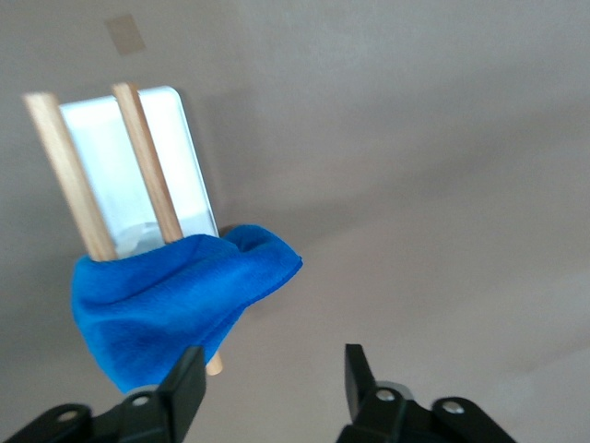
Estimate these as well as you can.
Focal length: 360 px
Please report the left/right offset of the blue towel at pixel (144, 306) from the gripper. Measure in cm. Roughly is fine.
Approximately 9 cm left.
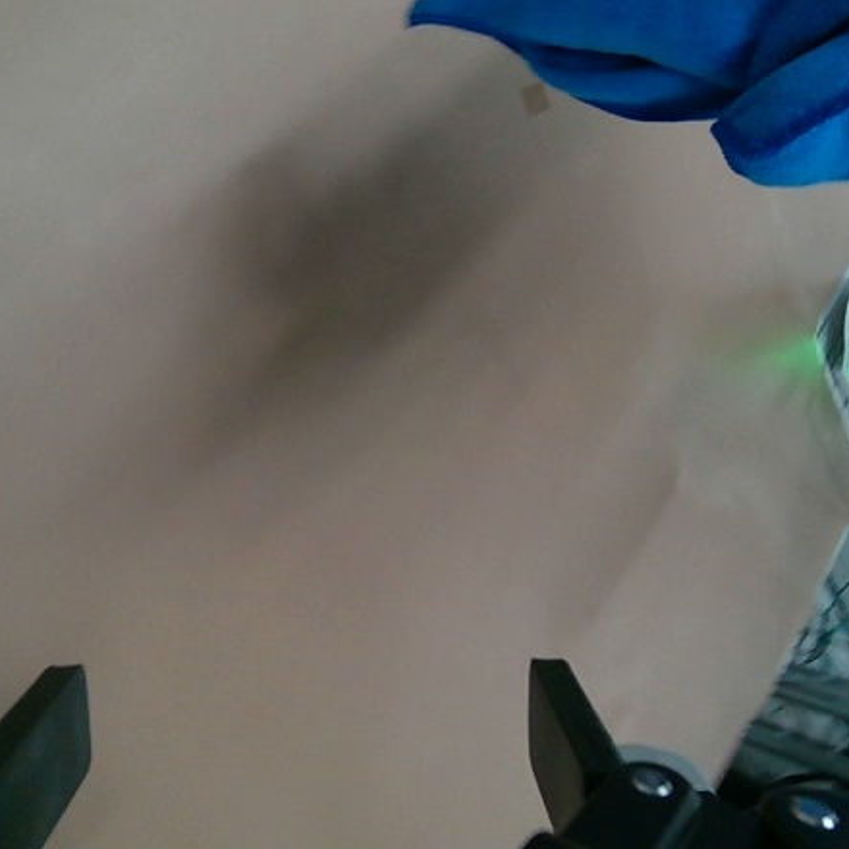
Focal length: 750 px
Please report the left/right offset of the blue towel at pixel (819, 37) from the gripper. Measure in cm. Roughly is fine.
Approximately 17 cm right.
